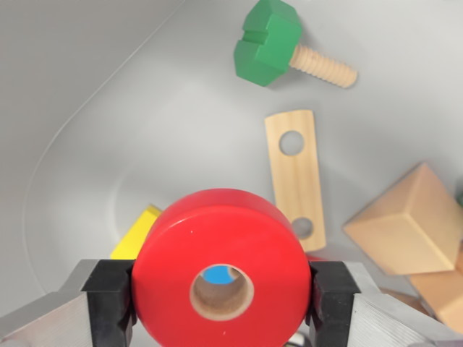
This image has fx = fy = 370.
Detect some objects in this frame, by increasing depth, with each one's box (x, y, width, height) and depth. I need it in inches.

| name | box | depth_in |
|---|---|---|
| green wooden bolt | [234, 0, 123, 87] | 6.0 |
| light wooden block | [344, 163, 119, 112] | 7.3 |
| light wooden block | [409, 249, 54, 84] | 7.5 |
| wooden strip with holes | [265, 110, 61, 142] | 7.9 |
| yellow wooden block | [111, 205, 50, 55] | 8.1 |

